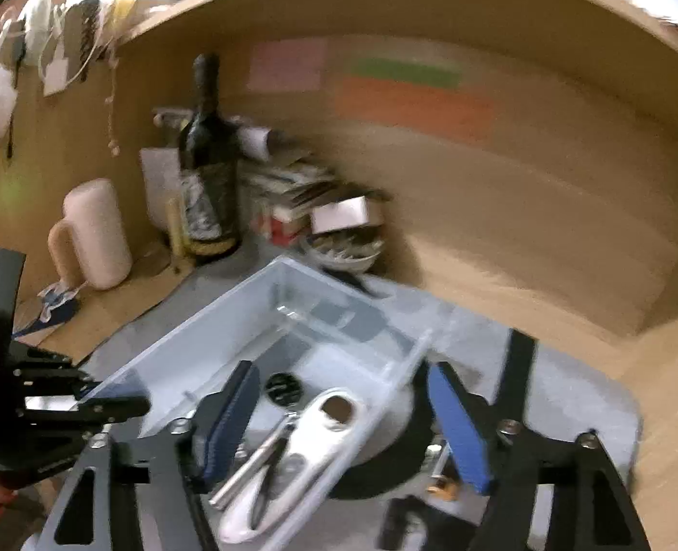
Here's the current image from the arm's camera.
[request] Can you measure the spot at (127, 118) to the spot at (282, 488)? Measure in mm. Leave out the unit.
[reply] 507
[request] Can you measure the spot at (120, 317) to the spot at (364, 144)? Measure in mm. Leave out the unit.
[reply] 407
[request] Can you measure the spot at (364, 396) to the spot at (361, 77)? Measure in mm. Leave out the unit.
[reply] 389
